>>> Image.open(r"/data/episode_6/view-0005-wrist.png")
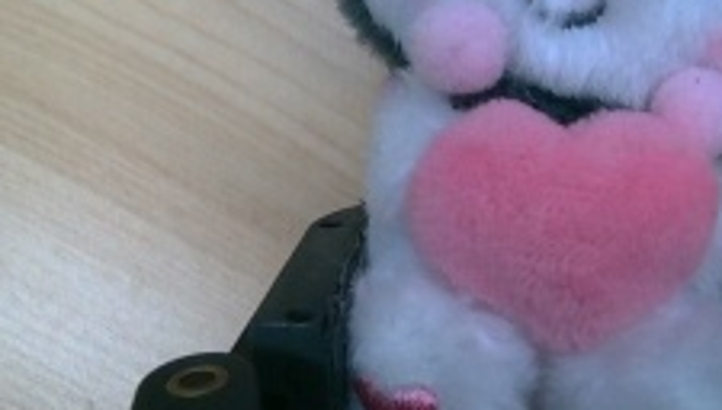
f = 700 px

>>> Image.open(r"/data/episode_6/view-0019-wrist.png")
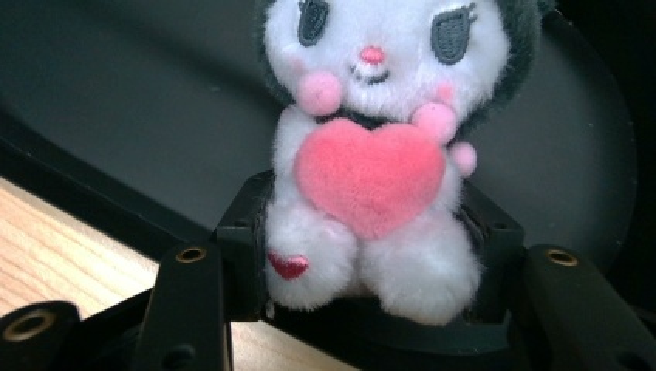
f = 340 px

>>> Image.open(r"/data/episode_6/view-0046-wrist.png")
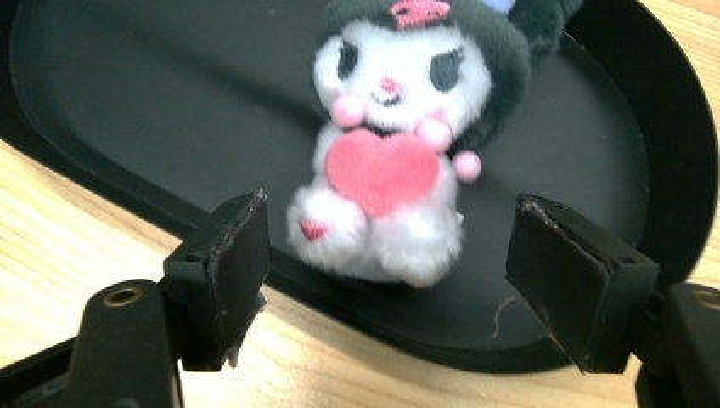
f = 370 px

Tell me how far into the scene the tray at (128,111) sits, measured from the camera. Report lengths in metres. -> 0.161 meters
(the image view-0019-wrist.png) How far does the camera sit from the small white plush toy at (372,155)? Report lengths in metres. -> 0.062 meters
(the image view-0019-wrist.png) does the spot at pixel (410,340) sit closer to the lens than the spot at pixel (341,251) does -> no
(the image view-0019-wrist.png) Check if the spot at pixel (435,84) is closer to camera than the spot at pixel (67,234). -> yes
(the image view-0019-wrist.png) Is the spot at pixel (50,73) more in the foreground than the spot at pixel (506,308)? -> no
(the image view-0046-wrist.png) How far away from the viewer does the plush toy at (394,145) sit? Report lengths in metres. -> 0.109 meters
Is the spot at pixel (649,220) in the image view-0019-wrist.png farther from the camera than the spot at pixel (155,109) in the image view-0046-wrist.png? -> no
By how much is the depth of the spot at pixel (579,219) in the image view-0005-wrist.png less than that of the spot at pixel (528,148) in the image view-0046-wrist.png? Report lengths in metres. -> 0.097 meters
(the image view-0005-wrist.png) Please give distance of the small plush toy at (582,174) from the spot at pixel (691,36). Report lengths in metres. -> 0.016 meters
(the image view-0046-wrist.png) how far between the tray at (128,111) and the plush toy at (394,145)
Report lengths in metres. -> 0.126 meters
